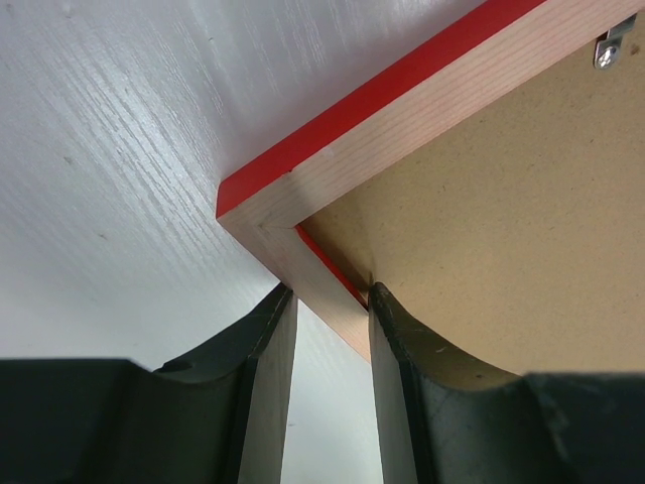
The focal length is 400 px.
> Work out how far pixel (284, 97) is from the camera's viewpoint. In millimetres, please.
Estimated at 110 mm.
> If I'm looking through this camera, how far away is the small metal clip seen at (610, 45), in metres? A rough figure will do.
Roughly 0.11 m.
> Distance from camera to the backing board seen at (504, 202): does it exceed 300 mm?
no
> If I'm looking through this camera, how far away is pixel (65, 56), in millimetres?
Close to 95 mm.
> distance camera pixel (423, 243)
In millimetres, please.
Its depth is about 143 mm.
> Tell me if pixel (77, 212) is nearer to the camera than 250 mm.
yes
